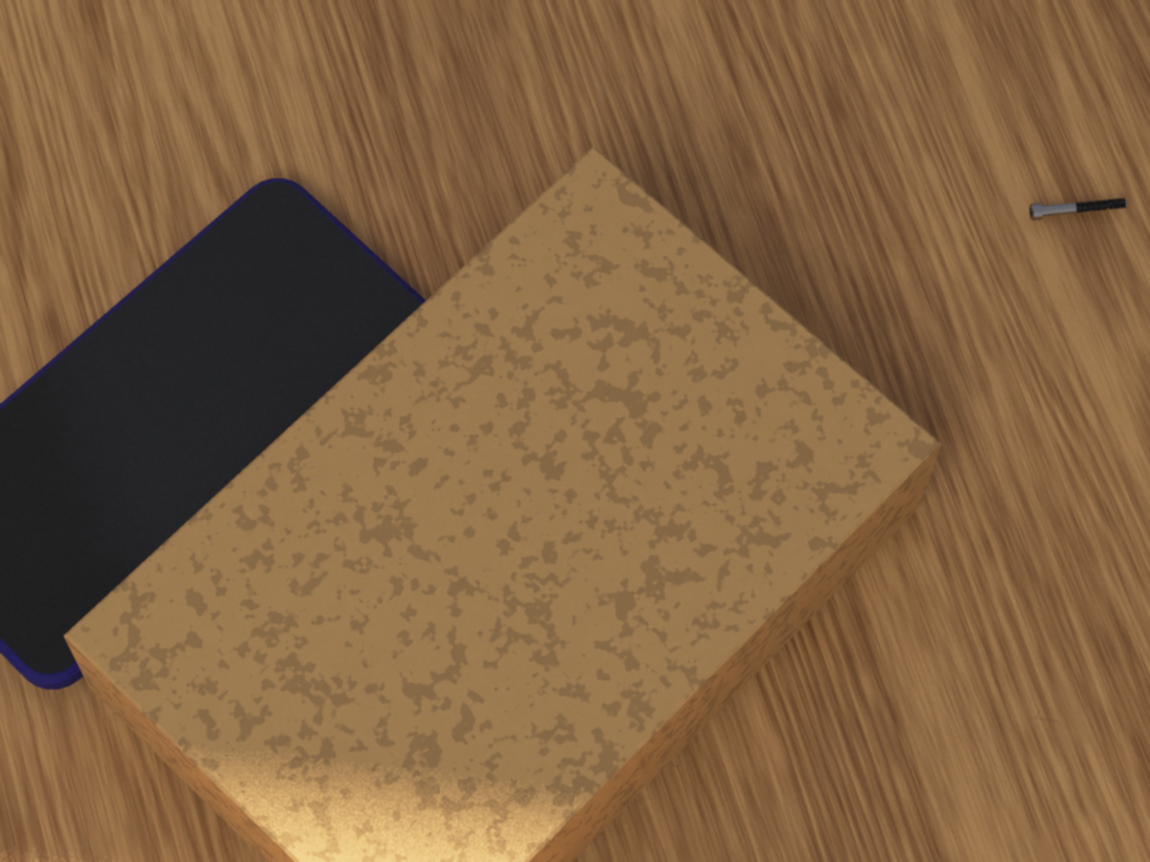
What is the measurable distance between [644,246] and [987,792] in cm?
16.0

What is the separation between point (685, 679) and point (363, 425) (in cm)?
10.0

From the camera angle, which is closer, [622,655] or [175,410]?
[622,655]

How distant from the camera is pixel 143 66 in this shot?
78.9cm

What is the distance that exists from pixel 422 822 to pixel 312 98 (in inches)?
8.70

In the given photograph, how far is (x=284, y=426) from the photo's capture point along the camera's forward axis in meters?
0.741

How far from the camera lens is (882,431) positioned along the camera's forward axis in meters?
0.702

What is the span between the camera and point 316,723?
2.208 ft

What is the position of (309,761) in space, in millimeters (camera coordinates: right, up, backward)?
(-62, -77, -669)

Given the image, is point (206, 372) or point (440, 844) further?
point (206, 372)

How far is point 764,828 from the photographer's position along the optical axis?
0.710 m

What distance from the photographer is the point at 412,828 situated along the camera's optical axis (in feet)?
2.177

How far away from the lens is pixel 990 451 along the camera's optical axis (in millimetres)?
748

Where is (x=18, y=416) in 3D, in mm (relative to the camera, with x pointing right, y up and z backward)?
(-143, 4, -741)

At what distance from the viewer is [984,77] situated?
79.0 centimetres

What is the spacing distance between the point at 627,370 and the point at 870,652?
9.6 centimetres

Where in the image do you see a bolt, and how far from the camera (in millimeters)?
[1074, 208], 771 millimeters

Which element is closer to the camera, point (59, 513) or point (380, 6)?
point (59, 513)
